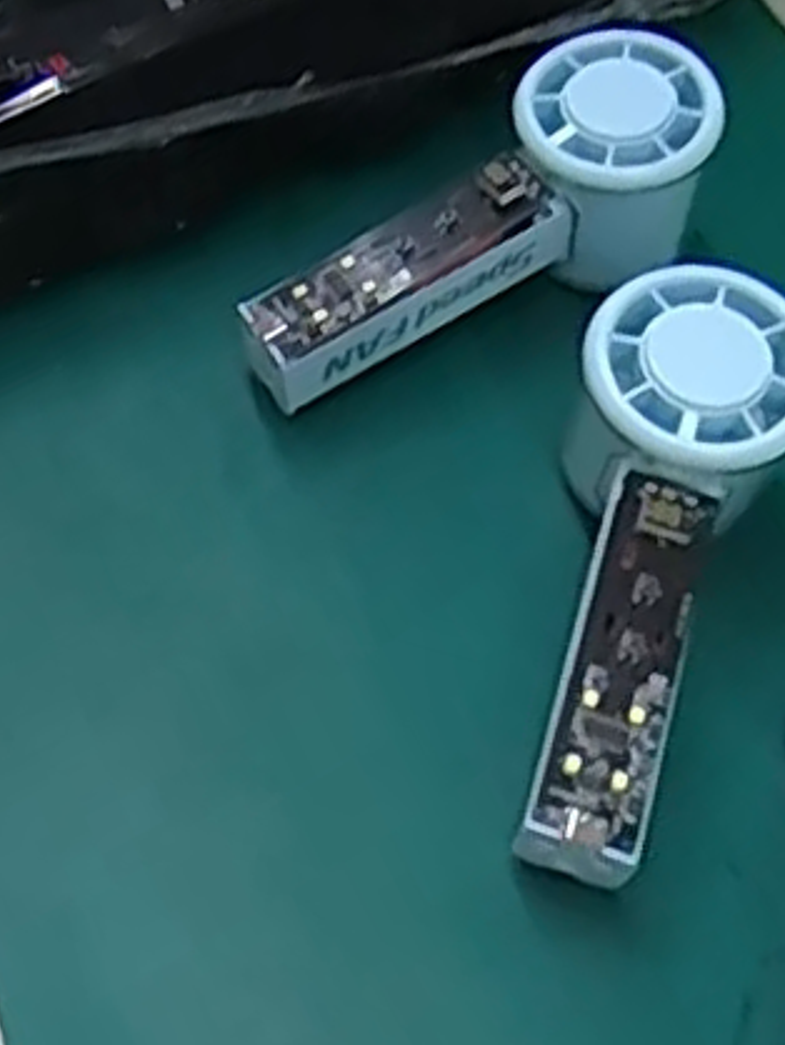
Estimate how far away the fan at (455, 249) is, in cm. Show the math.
Edges: (286, 415), (708, 65)
Physical size ≈ 16.1 cm
Size in the image = sqrt((708 - 286)^2 + (415 - 65)^2) = 548 px
Focal length ≈ 1450 px
Distance from the camera = focal length * physical size / size in the image = 1450 * 16.1 / 548 = 42.6 cm
